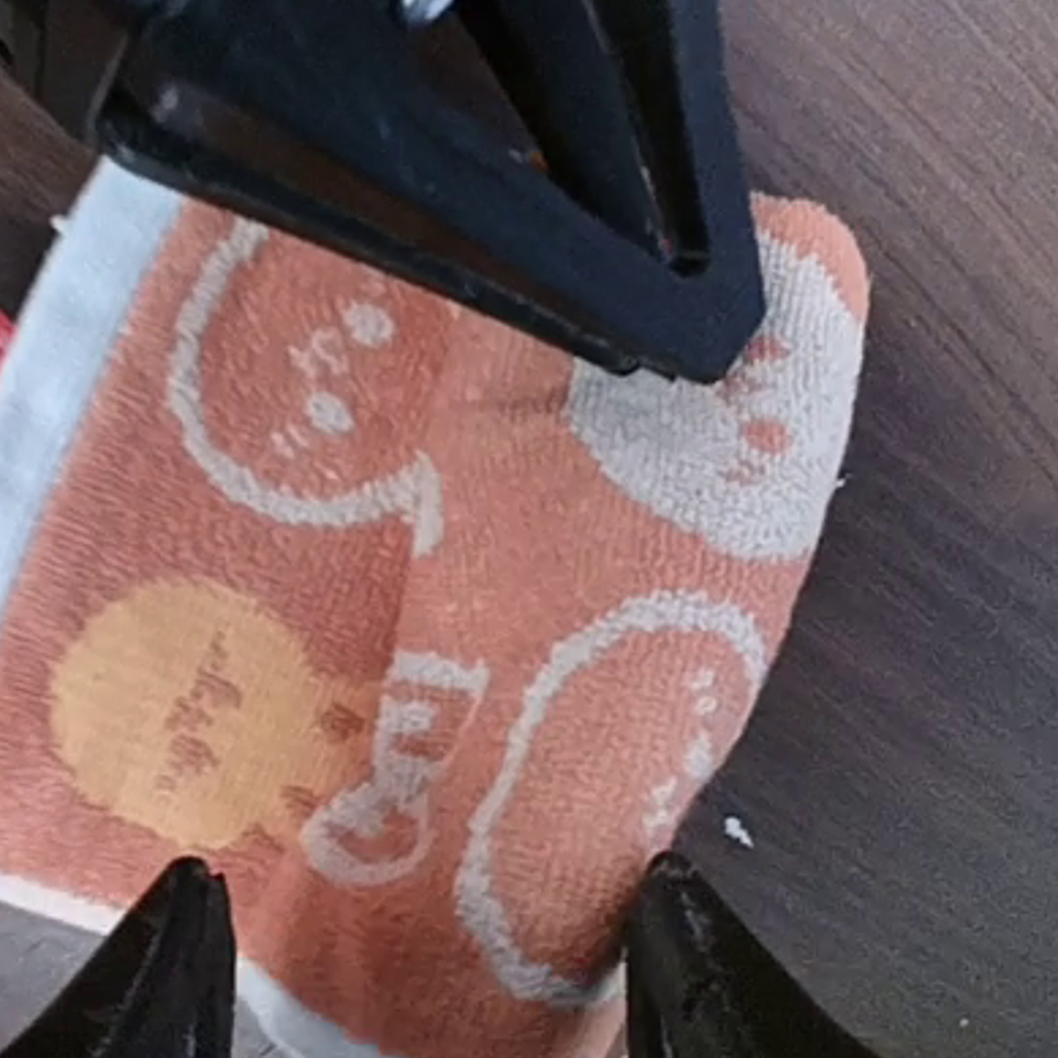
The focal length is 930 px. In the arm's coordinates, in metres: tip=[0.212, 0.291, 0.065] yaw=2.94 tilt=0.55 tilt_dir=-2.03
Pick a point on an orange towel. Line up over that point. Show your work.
Orange towel: at (349, 632)
Spot straight below the gripper: (412, 861)
Gap right in the picture ≈ -0.005 m
Gap up in the picture ≈ 0.026 m
Picture right, in the arm's axes = (cos(yaw), sin(yaw)) = (cos(2.94), sin(2.94)) = (-0.980, 0.200)
Picture up, in the arm's axes = (-sin(yaw), cos(yaw)) = (-0.200, -0.980)
Move = gap right × picture right + gap up × picture up = -0.005 × (-0.980, 0.200) + 0.026 × (-0.200, -0.980) = (0.000, -0.026) m
Target = tip + move = (0.212, 0.291) + (0.000, -0.026) = (0.212, 0.265) m
Length of the move = √(0.000² + (-0.026)²) = 0.026 m
Lined up before the move (within 0.02 m)? 0.026 ≥ 0.02, so no
